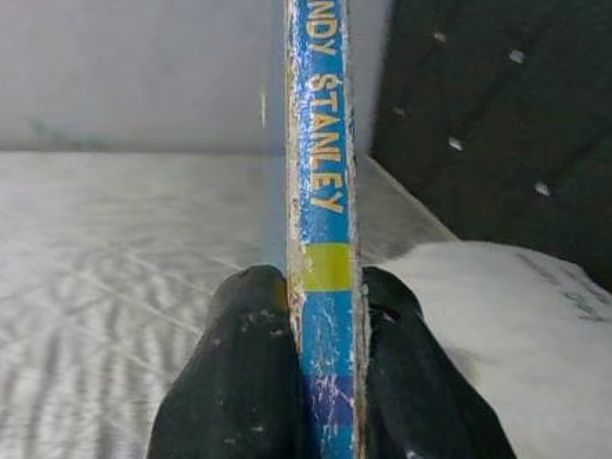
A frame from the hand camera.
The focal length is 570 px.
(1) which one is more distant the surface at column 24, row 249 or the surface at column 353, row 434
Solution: surface at column 24, row 249
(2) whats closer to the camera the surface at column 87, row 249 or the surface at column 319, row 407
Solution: surface at column 319, row 407
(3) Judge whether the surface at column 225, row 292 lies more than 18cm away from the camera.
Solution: No.
